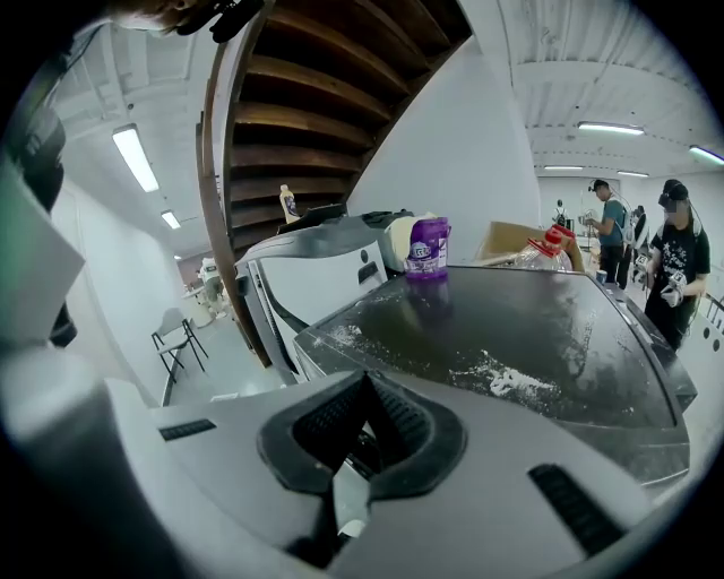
camera to the point at [356, 307] distance pls
Report lengths in cm. Round it. Write numbers in words. Forty centimetres
In three-dimensional space, how far apart are the point at [472, 233] and the point at [438, 143] in cm? Round it. Write numbers in words. Seventy-seven centimetres
Find a purple bottle and give the pixel. [428, 247]
